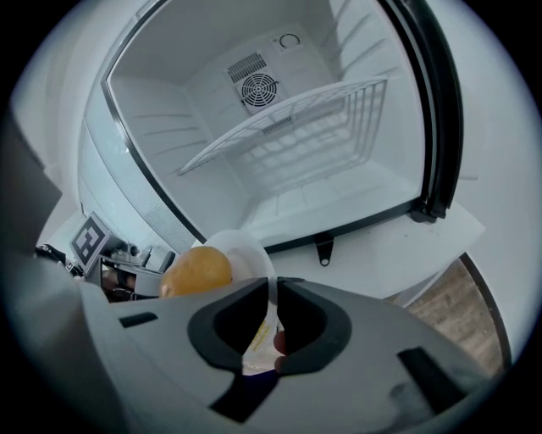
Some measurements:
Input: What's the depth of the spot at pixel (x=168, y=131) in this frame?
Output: about 17.7 centimetres
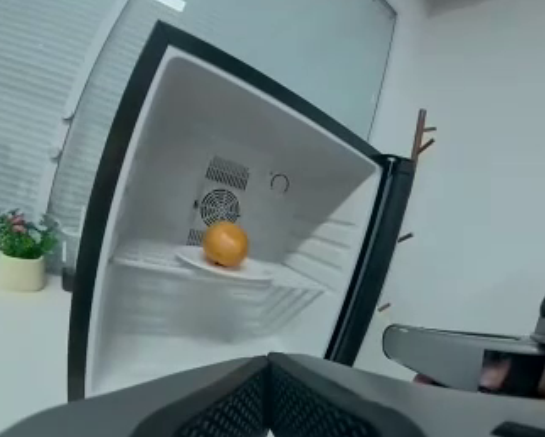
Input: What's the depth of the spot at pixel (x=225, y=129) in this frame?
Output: about 46.2 centimetres
